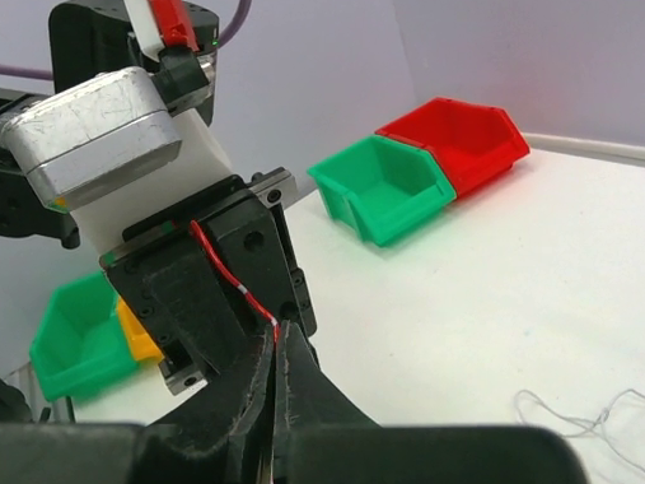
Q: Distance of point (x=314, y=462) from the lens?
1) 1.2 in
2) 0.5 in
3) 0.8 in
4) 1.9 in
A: 1)
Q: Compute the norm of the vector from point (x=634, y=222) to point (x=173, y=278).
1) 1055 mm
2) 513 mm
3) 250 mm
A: 2)
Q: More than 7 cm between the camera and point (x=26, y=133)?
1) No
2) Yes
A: 2)
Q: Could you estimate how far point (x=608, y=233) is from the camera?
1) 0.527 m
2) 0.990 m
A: 1)
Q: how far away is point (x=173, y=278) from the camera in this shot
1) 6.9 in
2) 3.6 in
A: 1)
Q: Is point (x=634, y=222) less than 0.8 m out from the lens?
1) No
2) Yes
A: 2)
